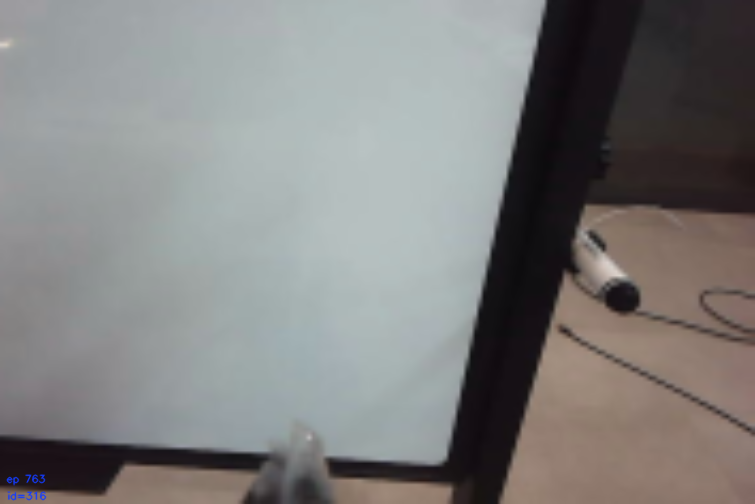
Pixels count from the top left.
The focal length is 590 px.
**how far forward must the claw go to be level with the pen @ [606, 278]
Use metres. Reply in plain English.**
Around 0.161 m forward.

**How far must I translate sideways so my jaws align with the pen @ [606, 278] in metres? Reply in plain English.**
0.125 m right to line up with the pen @ [606, 278].

